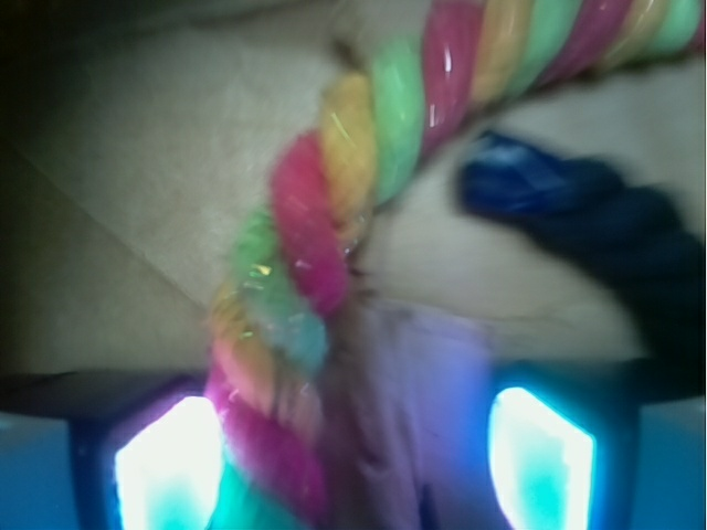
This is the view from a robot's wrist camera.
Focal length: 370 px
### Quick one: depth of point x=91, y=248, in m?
Around 0.080 m.

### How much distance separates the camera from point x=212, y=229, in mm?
Roughly 80 mm.

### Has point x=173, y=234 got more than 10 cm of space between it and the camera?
no

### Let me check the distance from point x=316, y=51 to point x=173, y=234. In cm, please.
approx 5.0 cm

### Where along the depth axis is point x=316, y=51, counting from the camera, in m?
Roughly 0.075 m from the viewpoint.

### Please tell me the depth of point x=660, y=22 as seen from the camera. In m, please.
The depth is 0.062 m.

